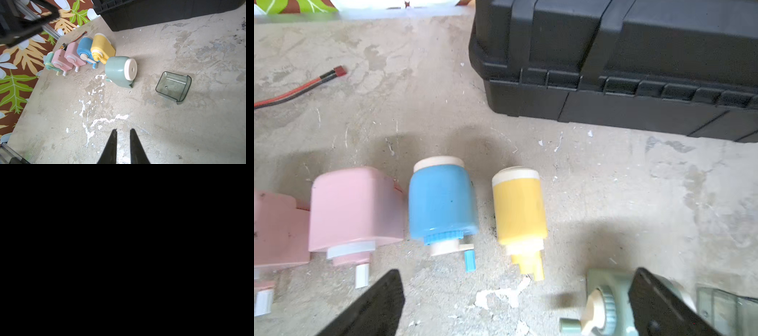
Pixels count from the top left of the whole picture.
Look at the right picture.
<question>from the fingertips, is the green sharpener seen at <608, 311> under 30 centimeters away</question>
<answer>Yes.</answer>
